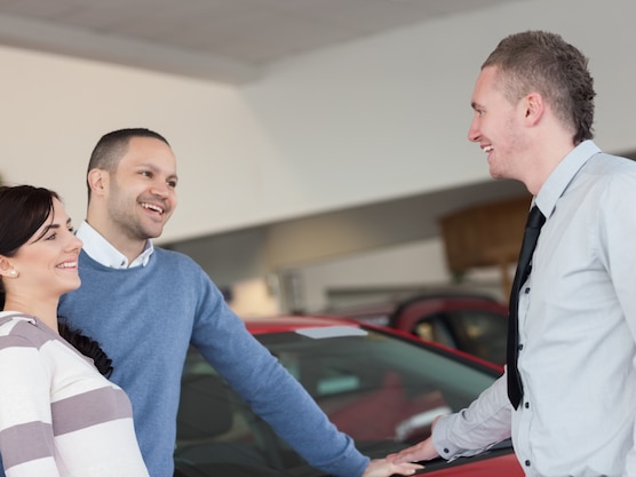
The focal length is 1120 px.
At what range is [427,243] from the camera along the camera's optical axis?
71.5ft

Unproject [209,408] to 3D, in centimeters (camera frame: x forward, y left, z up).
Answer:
(339, 33, -51)

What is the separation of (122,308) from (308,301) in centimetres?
1792

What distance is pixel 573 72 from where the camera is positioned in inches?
79.3

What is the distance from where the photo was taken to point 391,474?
2671 millimetres

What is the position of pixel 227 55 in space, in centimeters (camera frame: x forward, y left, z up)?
(795, 64, 129)

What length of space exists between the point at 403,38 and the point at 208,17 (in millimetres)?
1448

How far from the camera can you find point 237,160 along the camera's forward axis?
339 inches

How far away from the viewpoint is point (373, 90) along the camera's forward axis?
25.8 ft

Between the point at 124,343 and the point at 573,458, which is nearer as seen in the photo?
the point at 573,458

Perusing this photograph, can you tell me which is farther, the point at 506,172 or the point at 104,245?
the point at 104,245

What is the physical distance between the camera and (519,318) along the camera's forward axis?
6.67ft

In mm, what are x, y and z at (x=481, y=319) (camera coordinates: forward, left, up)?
(7103, -1029, -513)

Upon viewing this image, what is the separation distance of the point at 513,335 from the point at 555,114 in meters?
0.40

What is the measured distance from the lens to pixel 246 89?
27.9 ft

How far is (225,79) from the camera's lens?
818 centimetres

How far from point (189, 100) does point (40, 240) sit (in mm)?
6644

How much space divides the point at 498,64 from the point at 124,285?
108 cm

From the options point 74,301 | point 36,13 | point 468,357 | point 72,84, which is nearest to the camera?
point 74,301

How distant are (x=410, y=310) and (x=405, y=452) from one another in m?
3.78

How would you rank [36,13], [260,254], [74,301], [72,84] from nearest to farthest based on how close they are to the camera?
[74,301] < [36,13] < [72,84] < [260,254]

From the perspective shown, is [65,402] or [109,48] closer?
[65,402]

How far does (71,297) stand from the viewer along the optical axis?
2.60 meters
